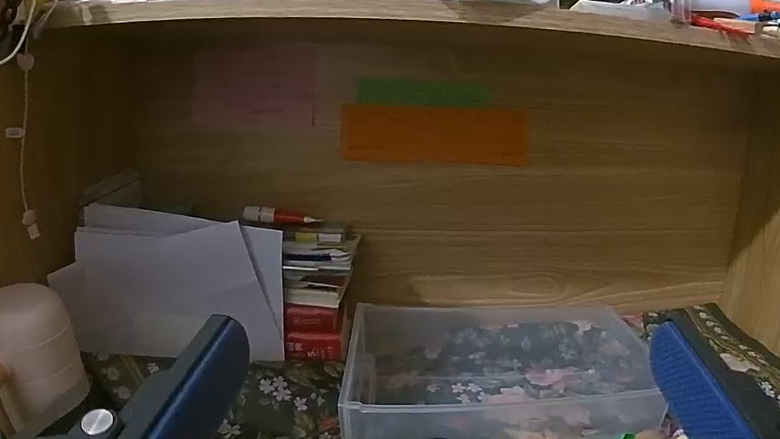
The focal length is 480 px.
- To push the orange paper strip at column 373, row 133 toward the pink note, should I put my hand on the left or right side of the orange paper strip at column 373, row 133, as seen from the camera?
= right
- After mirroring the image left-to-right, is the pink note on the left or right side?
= right
